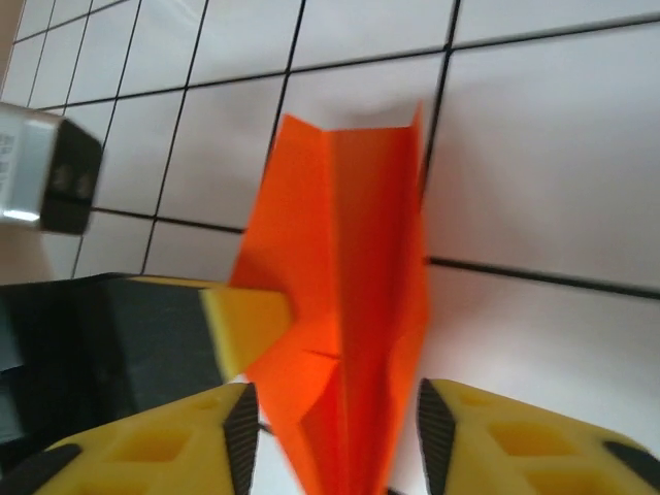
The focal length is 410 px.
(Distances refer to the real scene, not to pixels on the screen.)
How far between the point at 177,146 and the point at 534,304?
0.834 ft

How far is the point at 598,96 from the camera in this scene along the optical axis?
0.505 feet

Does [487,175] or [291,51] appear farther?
[291,51]

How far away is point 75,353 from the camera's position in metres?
0.142

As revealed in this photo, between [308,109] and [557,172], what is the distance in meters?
0.135

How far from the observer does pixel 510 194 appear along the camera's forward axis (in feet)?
0.544

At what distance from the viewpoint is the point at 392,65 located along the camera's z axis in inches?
8.14

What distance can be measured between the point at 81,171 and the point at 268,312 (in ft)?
0.317

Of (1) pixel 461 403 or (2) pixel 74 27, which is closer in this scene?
(1) pixel 461 403

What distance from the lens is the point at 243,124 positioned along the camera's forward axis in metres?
0.261

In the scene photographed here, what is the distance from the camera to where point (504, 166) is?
0.169 metres

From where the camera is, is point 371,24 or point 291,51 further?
point 291,51

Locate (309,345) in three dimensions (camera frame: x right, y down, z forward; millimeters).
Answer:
(-8, 39, 170)

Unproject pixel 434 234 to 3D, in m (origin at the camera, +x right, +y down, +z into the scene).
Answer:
(0.046, -0.008, 0.180)

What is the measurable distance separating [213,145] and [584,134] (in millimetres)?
213

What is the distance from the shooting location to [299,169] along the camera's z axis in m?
0.171

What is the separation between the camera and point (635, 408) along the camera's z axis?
0.133m

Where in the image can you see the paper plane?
[356,258]
